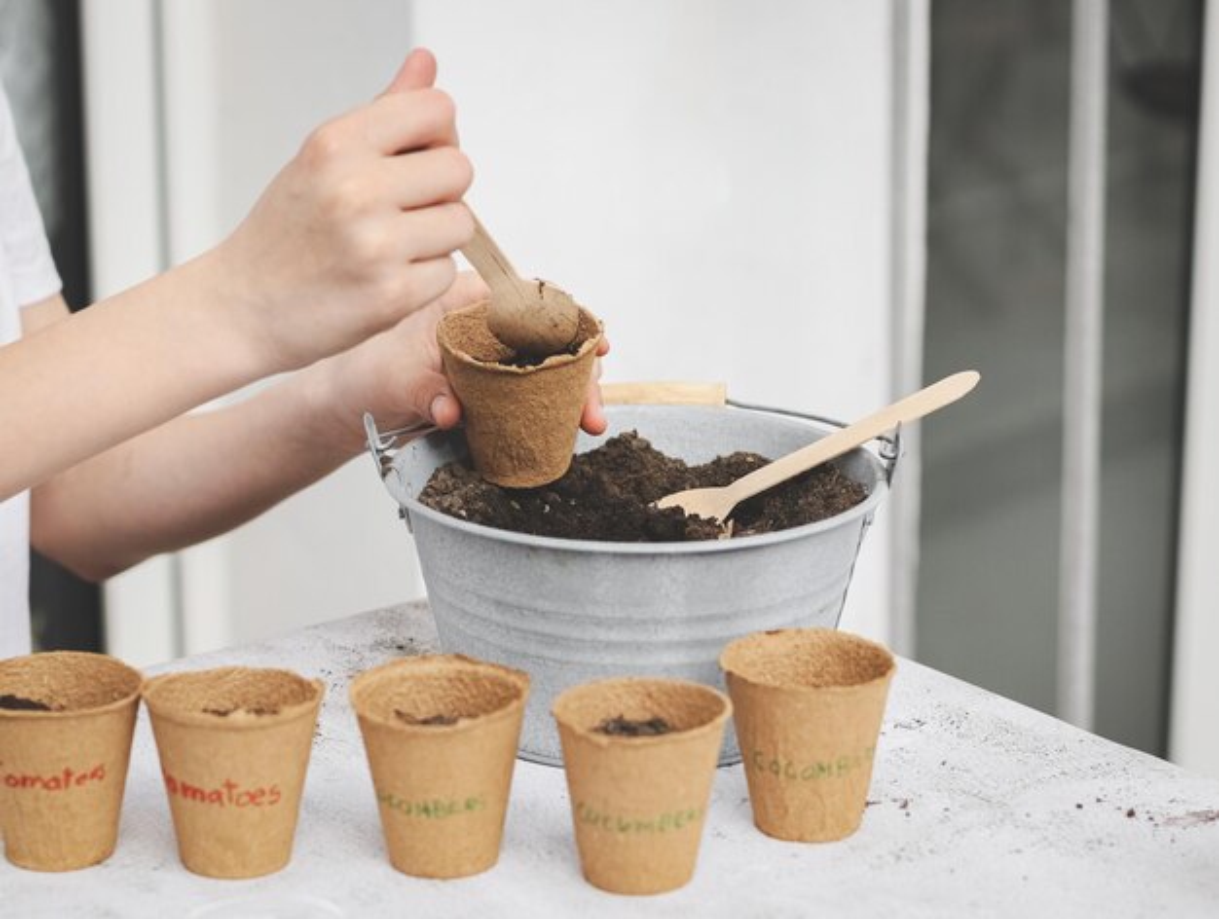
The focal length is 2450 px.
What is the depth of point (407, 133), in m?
0.89
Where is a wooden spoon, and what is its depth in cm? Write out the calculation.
Position in the image: (820, 448)
Edges: (661, 507), (976, 378)
Span in pixels = sqrt((976 - 661)**2 + (507 - 378)**2) = 340 px
Real span ~ 13.6 cm
Depth = focal length * real span / span in pixels = 2450 * 13.6 / 340 = 98.0 cm
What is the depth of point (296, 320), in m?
0.90
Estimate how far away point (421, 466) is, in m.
1.00
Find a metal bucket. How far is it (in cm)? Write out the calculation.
Position in the image: (631, 581)
Edges: (429, 596), (865, 530)
Span in pixels = sqrt((865 - 429)**2 + (596 - 530)**2) = 441 px
Real span ~ 16.4 cm
Depth = focal length * real span / span in pixels = 2450 * 16.4 / 441 = 91.1 cm
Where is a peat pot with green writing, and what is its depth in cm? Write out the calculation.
Position in the image: (441, 758)
Edges: (437, 655), (444, 877)
Span in pixels = sqrt((444 - 437)**2 + (877 - 655)**2) = 222 px
Real span ~ 7.6 cm
Depth = focal length * real span / span in pixels = 2450 * 7.6 / 222 = 83.9 cm
